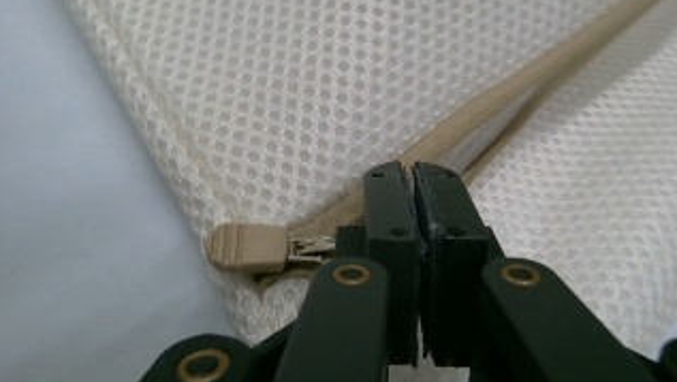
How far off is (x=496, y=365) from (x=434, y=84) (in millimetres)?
112

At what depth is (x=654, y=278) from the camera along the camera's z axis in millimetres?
152

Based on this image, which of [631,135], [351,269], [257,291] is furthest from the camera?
[631,135]

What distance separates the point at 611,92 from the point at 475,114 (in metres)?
0.07

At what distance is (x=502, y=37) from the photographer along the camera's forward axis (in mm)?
173

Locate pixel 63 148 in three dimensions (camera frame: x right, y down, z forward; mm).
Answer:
(-85, -13, 147)

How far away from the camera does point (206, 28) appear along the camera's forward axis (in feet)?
0.54

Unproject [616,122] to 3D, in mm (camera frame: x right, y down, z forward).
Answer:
(112, -27, 180)

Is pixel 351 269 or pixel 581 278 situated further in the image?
pixel 581 278

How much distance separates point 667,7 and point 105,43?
23.6 centimetres

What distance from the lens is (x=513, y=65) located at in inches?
6.80

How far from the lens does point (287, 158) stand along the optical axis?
14.1 cm

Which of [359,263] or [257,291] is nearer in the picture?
[359,263]

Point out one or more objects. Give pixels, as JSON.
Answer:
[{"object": "mesh bag", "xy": [336, 69]}]

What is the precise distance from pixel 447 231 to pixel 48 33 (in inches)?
5.86

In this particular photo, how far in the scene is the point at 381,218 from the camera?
0.09 meters

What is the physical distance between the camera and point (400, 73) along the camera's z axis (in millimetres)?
161

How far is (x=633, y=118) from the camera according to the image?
0.18 m
